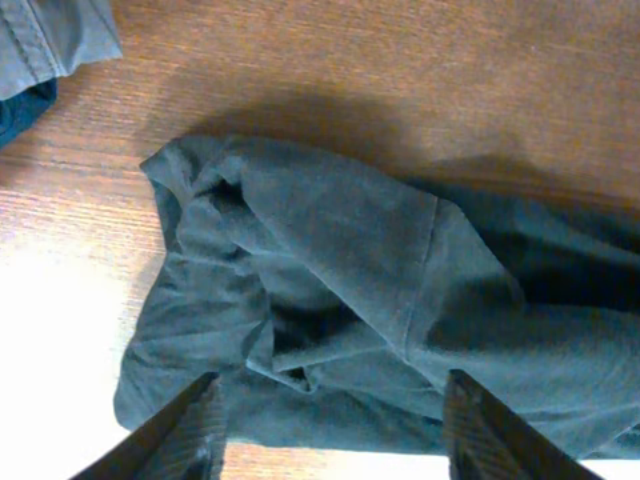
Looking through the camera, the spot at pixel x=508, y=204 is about 22.8 centimeters away.
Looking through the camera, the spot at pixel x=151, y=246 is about 23.5 centimeters away.
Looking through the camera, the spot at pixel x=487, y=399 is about 7.7 centimeters away.
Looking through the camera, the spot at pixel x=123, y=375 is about 24.2 centimeters away.
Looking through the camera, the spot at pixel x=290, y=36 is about 21.0 centimeters away.
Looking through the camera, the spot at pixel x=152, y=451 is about 6.2 centimeters away.
